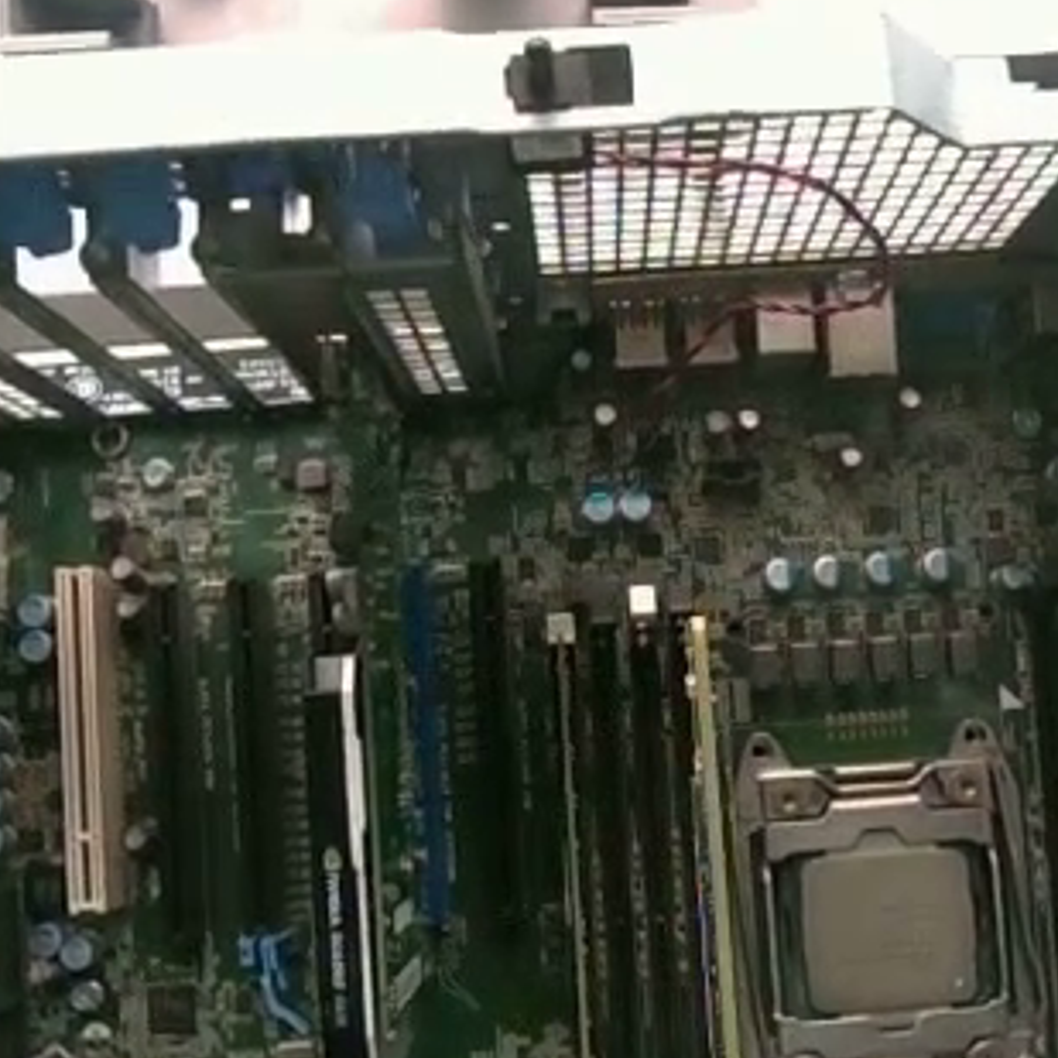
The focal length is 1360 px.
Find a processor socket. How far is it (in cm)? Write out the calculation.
Position in the image: (885, 867)
Opposite edges: (756, 932), (1030, 918)
Apparent span = √((1030 − 756)² + (932 − 918)²) = 274 px
Physical span ≈ 7.1 cm
Distance from the camera = focal length × physical span / apparent span = 1360 × 7.1 / 274 = 35.2 cm
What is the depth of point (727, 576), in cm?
35.6
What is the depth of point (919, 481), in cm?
36.0
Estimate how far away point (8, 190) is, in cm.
23.2
